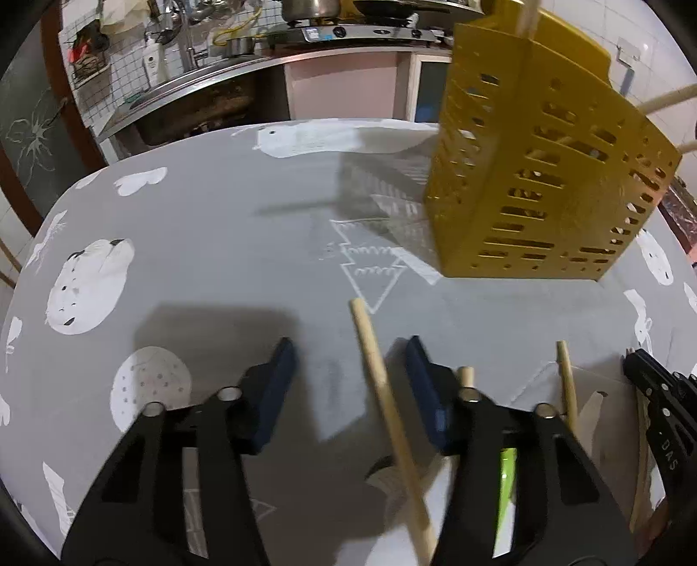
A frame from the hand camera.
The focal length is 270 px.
In terms of distance to the camera, between pixel <353, 62> and pixel <563, 317> the larger belongs to pixel <353, 62>.
Straight-line distance, pixel <129, 330> to pixel <353, 62>: 1.09 m.
Going straight from pixel <507, 371> to pixel <563, 317> covers 0.06 m.
Checking pixel <129, 330> against pixel <209, 213>, the farther from the camera turns out to be pixel <209, 213>.
The estimated depth of pixel <138, 217> from the camera is 0.18 m.
The distance between the lens and pixel <507, 371> is 0.11 m.
